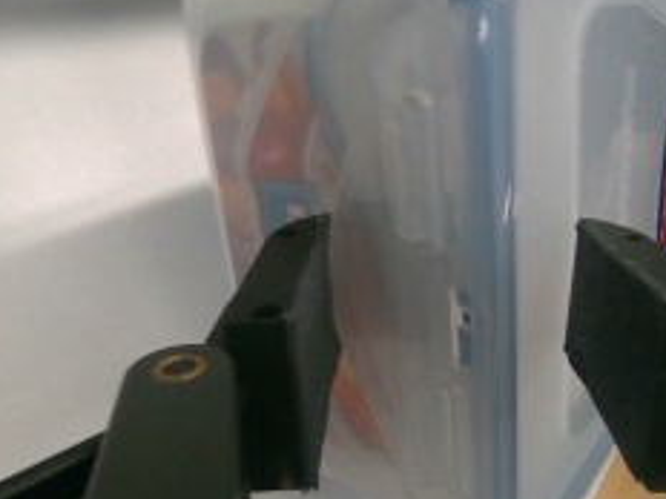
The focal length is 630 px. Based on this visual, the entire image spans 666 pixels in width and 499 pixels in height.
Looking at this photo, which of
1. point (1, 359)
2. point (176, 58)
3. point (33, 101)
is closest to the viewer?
point (1, 359)

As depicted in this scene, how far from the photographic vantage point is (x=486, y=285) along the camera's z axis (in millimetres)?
98

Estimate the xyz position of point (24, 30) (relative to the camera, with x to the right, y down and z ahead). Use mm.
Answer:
(-77, -55, 172)

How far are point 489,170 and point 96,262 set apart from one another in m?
0.099

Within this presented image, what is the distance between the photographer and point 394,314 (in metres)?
0.118

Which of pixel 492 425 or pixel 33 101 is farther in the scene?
pixel 33 101

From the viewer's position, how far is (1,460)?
0.123 m

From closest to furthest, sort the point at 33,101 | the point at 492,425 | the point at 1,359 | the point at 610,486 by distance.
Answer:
the point at 492,425
the point at 1,359
the point at 33,101
the point at 610,486

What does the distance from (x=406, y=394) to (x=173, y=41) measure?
0.134m

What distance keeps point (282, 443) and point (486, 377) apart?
3.9 cm

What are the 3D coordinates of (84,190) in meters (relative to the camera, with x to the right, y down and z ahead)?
(-0.059, -0.014, 0.160)

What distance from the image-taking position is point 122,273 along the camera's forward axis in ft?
0.507

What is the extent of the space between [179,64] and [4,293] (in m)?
0.090

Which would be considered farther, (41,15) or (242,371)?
(41,15)

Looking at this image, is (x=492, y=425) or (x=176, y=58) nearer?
(x=492, y=425)

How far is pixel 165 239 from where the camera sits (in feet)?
0.541

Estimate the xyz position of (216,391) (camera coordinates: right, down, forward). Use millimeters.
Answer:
(-13, 16, 71)

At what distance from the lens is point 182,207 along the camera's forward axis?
17.2 cm

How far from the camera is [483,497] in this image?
4.52 inches

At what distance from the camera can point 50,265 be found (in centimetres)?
14.6

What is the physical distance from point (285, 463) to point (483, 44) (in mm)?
65

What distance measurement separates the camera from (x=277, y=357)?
8.0 cm

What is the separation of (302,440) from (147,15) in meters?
0.157
